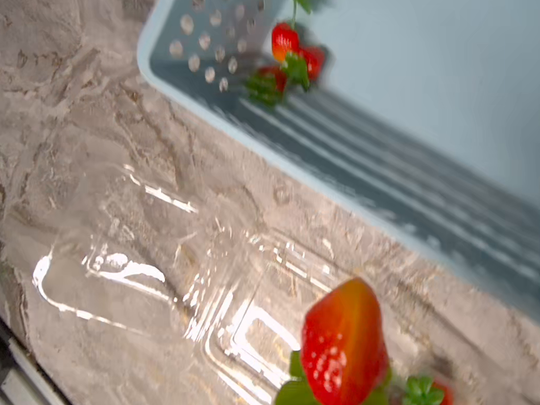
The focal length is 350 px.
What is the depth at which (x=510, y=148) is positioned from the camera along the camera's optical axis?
0.663ft

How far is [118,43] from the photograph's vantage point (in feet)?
1.153

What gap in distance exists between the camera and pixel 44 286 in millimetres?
360

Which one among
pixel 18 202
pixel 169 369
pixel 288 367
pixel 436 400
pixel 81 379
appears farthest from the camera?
pixel 18 202

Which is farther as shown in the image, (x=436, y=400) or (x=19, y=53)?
(x=19, y=53)

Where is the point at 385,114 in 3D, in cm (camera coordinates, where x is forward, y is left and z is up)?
(24.0, -8.3, 5.7)

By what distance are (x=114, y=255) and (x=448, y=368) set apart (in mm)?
279

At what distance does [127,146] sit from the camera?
13.19 inches

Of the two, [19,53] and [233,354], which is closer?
[233,354]

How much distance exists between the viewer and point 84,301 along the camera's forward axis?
33.7cm

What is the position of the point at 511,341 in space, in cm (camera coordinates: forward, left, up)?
(18.9, -15.2, -8.2)

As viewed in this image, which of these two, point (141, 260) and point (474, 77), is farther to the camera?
point (141, 260)

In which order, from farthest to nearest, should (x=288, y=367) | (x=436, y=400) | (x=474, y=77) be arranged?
(x=288, y=367)
(x=474, y=77)
(x=436, y=400)

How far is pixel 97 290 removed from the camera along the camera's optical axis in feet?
1.090

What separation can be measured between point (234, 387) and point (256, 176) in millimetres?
150

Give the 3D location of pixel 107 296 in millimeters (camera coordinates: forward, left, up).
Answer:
(327, 132, -76)

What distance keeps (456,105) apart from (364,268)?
0.121 m

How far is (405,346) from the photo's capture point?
0.216 m

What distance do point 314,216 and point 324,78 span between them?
0.310ft

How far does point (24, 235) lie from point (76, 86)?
0.137 m

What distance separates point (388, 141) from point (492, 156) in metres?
0.069

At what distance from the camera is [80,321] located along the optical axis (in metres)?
0.337

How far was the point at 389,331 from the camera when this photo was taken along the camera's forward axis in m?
0.222
